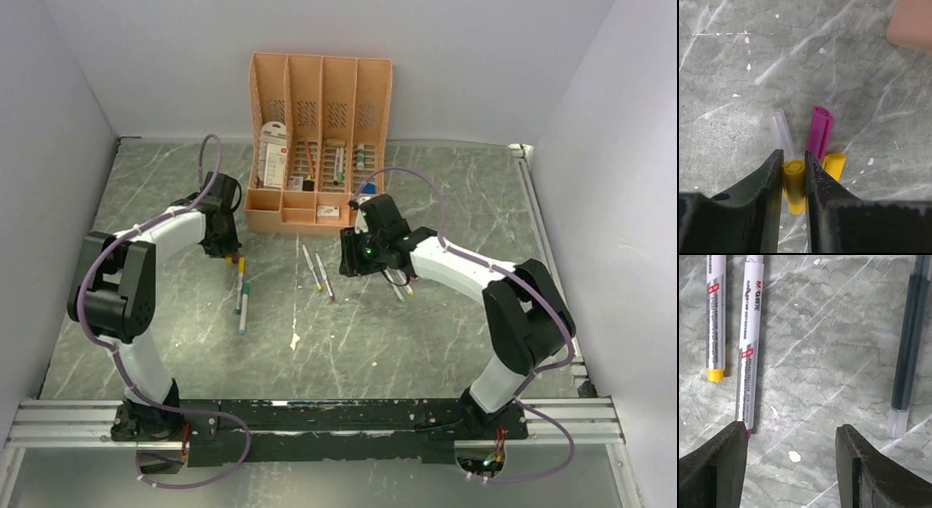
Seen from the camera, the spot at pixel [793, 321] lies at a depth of 199 mm.
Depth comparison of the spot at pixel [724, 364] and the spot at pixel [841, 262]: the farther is the spot at pixel [724, 364].
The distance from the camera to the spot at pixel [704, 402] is 228 mm.
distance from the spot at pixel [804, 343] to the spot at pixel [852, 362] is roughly 28 mm
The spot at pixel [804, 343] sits 199 mm from the camera.
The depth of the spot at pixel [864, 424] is 199 mm.
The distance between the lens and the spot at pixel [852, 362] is 194 mm.
